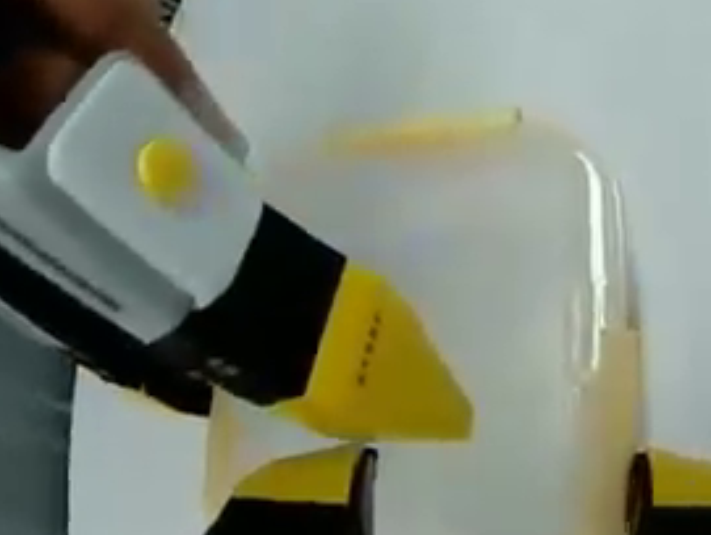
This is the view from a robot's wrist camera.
measured distance the spot at pixel column 132, row 399 to the spot at pixel column 468, row 368 (centimetres): 19.6
the spot at pixel column 460, row 11 to the spot at pixel column 686, row 258 depth separation (centimetres): 8.1
depth of the spot at pixel column 132, row 399 (centimetres): 29.2
farther from camera (the spot at pixel column 386, row 250 vs the spot at pixel column 339, row 308): spot at pixel column 386, row 250
the spot at pixel column 489, row 247 depth (centimetres): 21.2
depth of the spot at pixel column 468, row 368 (centimetres): 20.3
distance from the spot at pixel column 489, row 247 to the spot at pixel column 686, row 258 (centimetres): 7.6
the spot at pixel column 386, row 250 to the spot at pixel column 339, row 308 straight line (centimetres): 15.3
